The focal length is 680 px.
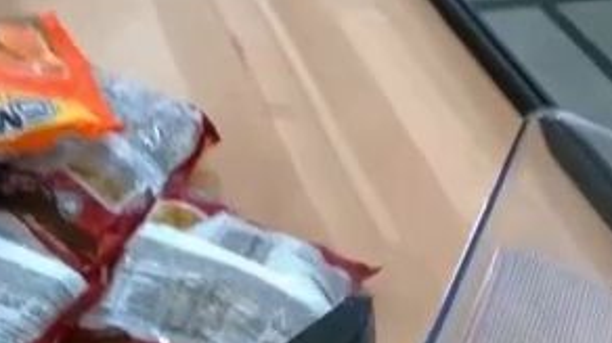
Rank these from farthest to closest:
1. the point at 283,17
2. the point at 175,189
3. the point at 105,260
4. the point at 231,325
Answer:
the point at 283,17 > the point at 175,189 > the point at 105,260 > the point at 231,325

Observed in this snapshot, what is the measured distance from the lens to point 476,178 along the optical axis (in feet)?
1.558

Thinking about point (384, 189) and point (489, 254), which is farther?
point (384, 189)

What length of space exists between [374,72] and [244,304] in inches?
10.68

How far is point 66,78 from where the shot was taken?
0.407 metres

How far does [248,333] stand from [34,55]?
0.202 m

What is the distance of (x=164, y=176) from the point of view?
0.422 m

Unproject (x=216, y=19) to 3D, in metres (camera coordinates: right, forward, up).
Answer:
(-0.069, 0.586, 0.123)

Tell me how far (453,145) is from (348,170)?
86 mm

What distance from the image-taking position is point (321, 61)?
1.826ft

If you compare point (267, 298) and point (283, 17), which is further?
point (283, 17)

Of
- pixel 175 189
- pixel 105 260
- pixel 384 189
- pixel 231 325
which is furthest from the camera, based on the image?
pixel 384 189

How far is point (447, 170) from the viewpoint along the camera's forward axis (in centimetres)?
47.8

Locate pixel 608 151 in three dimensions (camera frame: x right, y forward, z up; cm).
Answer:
(17.9, 38.3, 1.3)

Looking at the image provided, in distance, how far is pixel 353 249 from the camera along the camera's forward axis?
422mm

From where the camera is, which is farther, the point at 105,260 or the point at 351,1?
the point at 351,1

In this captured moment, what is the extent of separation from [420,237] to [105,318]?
0.634 ft

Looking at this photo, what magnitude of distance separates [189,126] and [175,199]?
5.5cm

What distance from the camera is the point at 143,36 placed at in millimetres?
560

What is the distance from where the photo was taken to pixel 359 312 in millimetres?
101

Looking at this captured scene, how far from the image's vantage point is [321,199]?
1.475 ft

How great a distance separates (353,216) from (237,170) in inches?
3.27

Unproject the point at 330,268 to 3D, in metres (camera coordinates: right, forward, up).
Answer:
(0.014, 0.375, -0.054)
